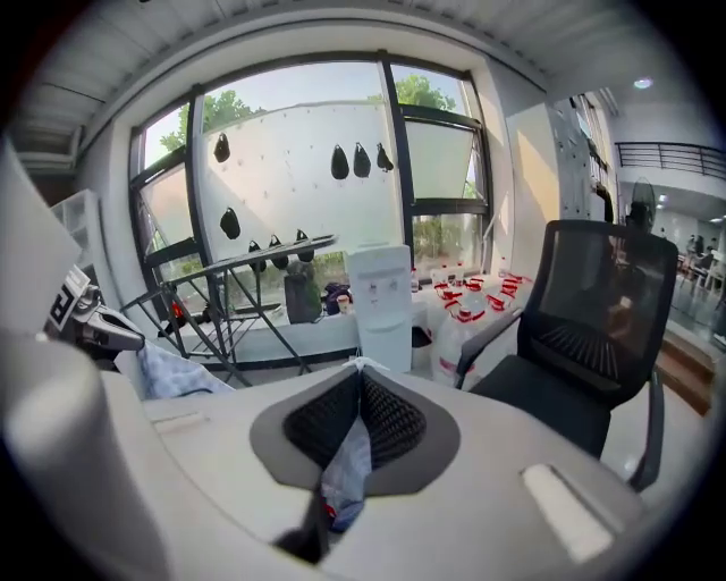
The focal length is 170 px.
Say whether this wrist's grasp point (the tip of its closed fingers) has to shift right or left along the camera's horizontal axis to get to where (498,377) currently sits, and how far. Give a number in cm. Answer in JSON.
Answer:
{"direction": "right", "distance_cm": 48.2}

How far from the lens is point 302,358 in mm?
1202

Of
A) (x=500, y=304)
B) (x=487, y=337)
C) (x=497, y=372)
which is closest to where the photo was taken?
(x=487, y=337)

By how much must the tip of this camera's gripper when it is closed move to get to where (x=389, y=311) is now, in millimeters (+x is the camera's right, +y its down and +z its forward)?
(142, 99, 775)

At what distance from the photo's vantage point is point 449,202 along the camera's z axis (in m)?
1.307

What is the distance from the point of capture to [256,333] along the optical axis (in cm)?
108.8

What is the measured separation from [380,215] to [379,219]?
0.124 feet

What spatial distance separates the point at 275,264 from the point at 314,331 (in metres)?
0.635

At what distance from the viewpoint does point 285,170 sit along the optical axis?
109.4cm

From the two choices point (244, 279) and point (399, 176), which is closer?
point (399, 176)

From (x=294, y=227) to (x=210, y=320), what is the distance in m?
1.121

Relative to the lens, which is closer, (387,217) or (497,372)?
(497,372)

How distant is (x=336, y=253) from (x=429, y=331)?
931mm

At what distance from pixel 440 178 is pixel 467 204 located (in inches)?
13.47

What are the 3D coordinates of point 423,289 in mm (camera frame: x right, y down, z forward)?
(524, 65, 1452)

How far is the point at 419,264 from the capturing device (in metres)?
1.558

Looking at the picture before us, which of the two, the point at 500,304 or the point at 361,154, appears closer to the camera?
the point at 500,304

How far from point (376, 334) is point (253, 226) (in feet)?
3.999

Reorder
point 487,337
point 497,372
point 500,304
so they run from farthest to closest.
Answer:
1. point 500,304
2. point 497,372
3. point 487,337

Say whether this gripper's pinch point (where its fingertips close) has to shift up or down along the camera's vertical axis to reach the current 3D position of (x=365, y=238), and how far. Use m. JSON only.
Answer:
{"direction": "up", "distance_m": 0.409}

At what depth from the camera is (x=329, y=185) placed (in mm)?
1188

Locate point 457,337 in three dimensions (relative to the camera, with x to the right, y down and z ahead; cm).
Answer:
(46.3, 27.2, 76.2)

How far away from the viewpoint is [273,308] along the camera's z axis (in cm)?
131.4

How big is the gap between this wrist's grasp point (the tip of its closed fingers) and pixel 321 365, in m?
1.285

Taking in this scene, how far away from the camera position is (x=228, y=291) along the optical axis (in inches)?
35.86

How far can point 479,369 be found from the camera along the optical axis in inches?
30.63

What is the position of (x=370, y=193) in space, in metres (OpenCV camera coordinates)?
(0.051, -0.699, 1.255)
